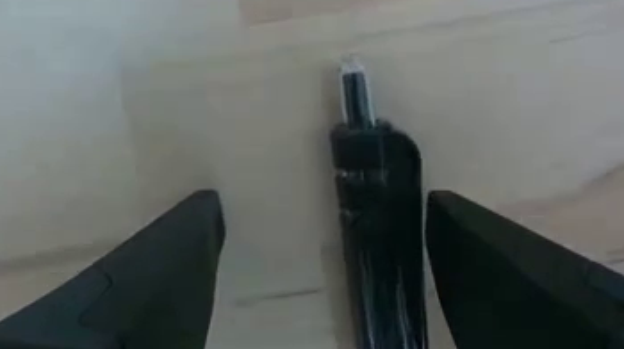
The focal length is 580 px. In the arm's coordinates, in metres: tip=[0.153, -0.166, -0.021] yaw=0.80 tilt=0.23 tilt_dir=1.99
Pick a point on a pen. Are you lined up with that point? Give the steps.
Pen: at (380, 235)
Where the gripper would land: (321, 210)
Gap right in the picture ≈ 0.008 m
Gap up in the picture ≈ -0.002 m
Picture right, in the arm's axes = (cos(yaw), sin(yaw)) = (cos(0.80), sin(0.80)) = (0.697, 0.717)
Picture up, in the arm's axes = (-sin(yaw), cos(yaw)) = (-0.717, 0.697)
Move = gap right · picture right + gap up · picture up = 0.008 · (0.697, 0.717) + (-0.002) · (-0.717, 0.697) = (0.007, 0.004) m
New position = tip + move = (0.153, -0.166) + (0.007, 0.004) = (0.160, -0.162) m
Length of the move = √(0.007² + 0.004²) = 0.008 m
Lined up (within 0.02 m)? 0.008 < 0.02, so yes
